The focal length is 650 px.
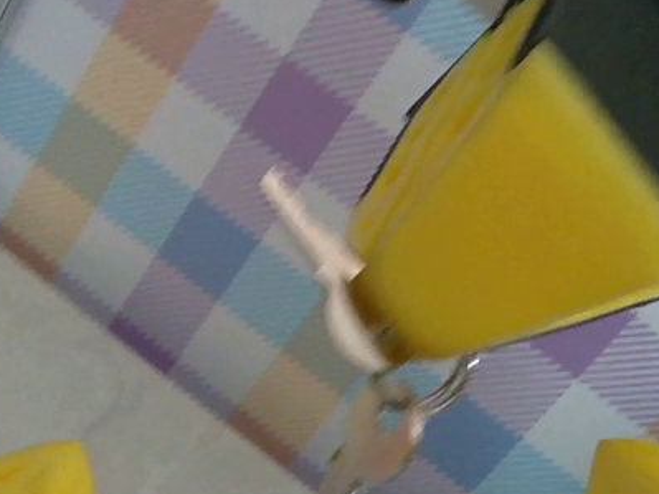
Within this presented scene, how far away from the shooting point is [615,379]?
0.663 m

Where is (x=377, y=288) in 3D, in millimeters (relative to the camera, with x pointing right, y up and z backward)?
(6, -5, -82)

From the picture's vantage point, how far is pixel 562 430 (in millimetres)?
685

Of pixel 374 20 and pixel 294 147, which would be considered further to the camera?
pixel 294 147

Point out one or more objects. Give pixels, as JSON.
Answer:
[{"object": "ring", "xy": [438, 397]}, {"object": "key", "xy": [317, 258]}]

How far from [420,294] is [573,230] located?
2.0 centimetres

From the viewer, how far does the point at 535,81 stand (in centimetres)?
7.8

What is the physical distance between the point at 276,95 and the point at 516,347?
36.1cm

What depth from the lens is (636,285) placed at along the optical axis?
0.076 m

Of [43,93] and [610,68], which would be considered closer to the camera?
[610,68]

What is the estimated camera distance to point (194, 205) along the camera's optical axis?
0.712m

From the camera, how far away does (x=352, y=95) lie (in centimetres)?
65.4

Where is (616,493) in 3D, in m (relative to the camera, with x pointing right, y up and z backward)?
(0.038, -0.033, -0.086)

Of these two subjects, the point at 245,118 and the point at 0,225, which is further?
the point at 0,225

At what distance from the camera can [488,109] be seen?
0.266 feet

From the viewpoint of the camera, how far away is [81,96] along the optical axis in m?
0.711

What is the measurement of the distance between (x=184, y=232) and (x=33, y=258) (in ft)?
0.639

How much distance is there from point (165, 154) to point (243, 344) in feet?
0.746
